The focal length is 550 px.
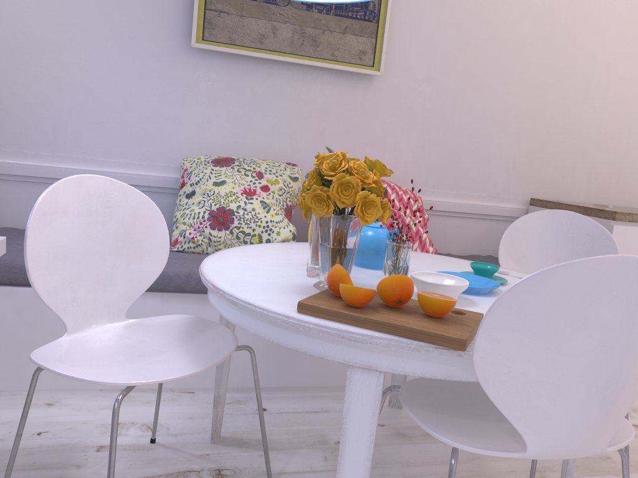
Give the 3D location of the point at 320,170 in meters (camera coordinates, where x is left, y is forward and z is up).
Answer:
(0.00, 1.28, 0.16)

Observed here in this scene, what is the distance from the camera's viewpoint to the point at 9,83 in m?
2.48

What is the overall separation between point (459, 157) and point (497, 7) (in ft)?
2.76

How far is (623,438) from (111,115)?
7.87 feet

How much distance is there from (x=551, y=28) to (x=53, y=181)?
2.79 m

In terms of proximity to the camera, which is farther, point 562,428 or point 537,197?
point 537,197

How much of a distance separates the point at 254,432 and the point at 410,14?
2.23m

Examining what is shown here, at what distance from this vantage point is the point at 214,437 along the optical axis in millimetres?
1785

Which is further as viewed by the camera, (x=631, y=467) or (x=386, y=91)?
(x=386, y=91)

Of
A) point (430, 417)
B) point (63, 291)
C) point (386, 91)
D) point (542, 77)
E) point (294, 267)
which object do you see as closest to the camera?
point (430, 417)

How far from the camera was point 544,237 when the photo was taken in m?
2.23

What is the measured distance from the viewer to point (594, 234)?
2.15m

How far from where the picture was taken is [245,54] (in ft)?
8.74

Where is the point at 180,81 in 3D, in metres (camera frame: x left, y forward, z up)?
(0.67, 2.67, 0.76)

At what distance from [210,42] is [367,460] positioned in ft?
6.99

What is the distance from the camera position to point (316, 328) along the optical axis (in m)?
1.08

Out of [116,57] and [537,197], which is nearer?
[116,57]

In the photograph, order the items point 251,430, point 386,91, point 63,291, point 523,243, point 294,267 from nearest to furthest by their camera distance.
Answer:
point 63,291
point 294,267
point 251,430
point 523,243
point 386,91

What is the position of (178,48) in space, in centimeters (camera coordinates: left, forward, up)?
(67, 264, 91)

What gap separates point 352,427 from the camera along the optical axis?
1116 mm

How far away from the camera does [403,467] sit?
1768 millimetres

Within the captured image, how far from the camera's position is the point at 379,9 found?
2800 mm

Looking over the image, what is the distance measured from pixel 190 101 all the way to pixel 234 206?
0.67 metres
